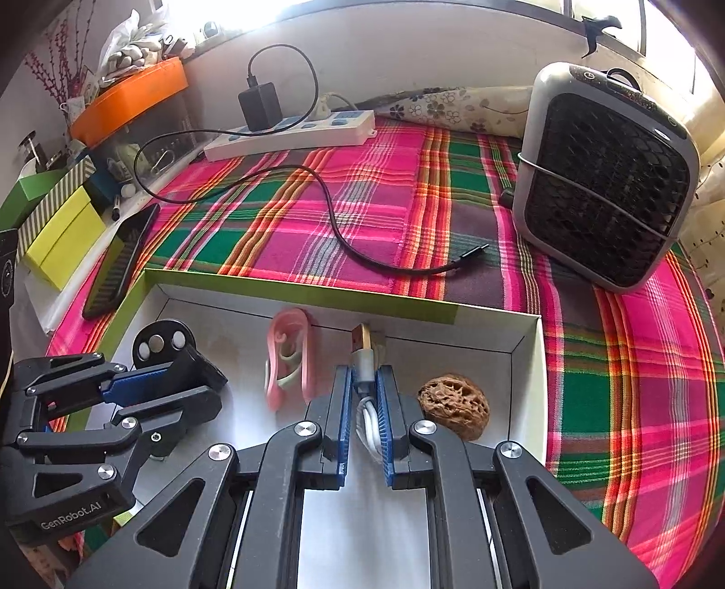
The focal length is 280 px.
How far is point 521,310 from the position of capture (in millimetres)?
142

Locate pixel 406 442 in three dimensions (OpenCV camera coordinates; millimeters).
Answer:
(14, 41, 75)

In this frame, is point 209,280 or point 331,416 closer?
point 331,416

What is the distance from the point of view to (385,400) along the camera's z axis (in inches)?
3.73

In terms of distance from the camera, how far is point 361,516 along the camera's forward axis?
94mm

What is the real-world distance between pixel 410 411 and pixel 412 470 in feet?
0.081

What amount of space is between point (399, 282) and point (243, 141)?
0.316 m

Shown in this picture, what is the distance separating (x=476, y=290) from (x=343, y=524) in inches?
5.56

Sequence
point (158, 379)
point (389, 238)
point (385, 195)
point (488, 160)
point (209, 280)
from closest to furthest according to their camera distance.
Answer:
1. point (158, 379)
2. point (209, 280)
3. point (389, 238)
4. point (385, 195)
5. point (488, 160)

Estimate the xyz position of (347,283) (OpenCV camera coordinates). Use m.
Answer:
(-0.008, -0.012, 0.166)

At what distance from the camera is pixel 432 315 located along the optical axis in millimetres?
117

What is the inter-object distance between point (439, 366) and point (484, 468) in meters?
0.066

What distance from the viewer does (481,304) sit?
0.147 m

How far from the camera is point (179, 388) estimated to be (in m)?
0.109

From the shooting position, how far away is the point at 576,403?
106 millimetres

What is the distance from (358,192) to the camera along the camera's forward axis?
8.82 inches

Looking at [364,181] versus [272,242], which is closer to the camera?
[272,242]
